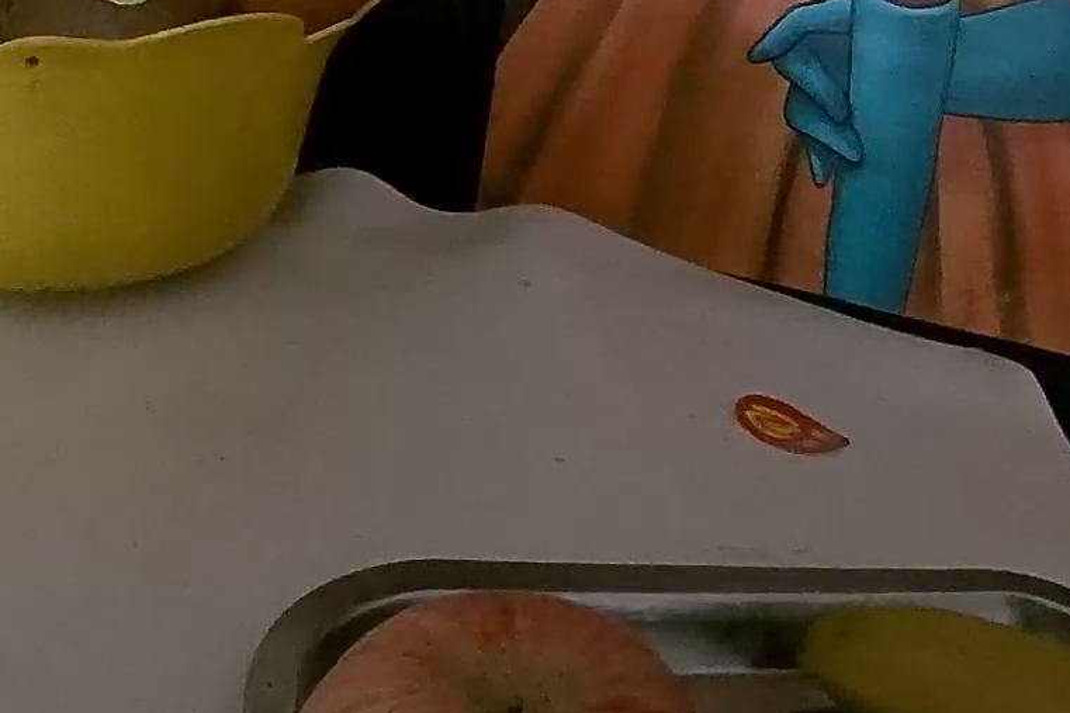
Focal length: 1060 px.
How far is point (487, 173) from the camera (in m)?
0.68
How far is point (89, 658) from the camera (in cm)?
20.2
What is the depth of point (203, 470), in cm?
26.3
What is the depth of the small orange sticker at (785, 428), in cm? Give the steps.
Real size ~ 3.6 cm
Endpoints: (734, 403), (833, 452)
Size in the image = sqrt((833 - 734)**2 + (452 - 403)**2) = 110 px
Distance = focal length * real size / size in the image = 1060 * 3.6 / 110 = 34.7 cm
